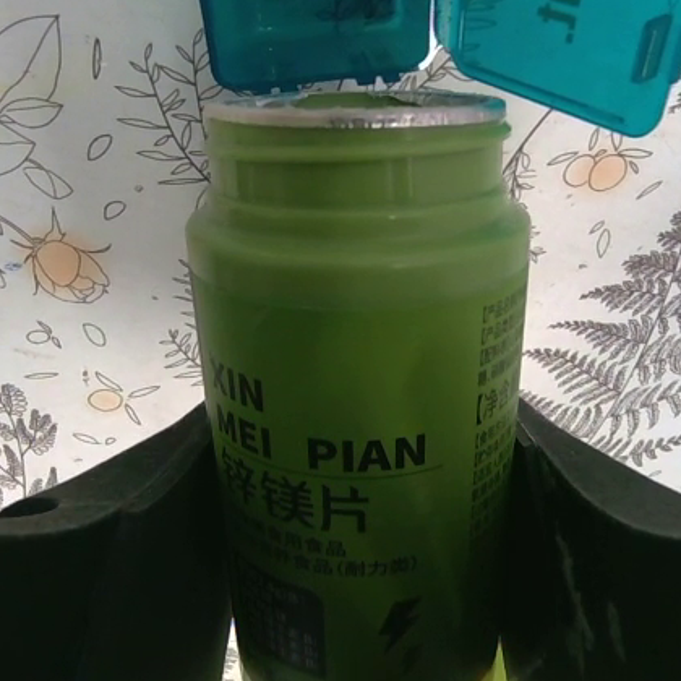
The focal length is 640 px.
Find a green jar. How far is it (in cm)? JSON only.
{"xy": [357, 235], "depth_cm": 7.3}
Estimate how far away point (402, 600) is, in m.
0.090
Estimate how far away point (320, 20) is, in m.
0.102
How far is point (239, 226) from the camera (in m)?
0.078
